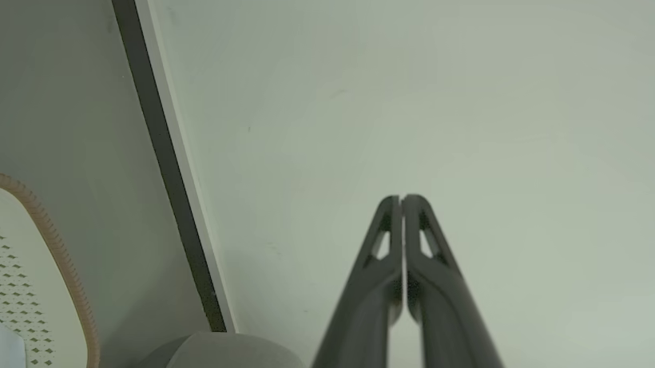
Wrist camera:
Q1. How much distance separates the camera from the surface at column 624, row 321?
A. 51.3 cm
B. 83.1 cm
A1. B

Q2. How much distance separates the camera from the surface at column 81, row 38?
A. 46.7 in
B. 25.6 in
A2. B

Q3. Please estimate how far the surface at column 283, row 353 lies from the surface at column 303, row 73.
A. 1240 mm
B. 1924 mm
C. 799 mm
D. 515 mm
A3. D

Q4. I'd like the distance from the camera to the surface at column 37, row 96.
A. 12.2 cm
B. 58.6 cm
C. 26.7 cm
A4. B

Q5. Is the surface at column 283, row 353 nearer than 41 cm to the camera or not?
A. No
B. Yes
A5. A

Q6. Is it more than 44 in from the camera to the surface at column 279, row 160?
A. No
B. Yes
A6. A

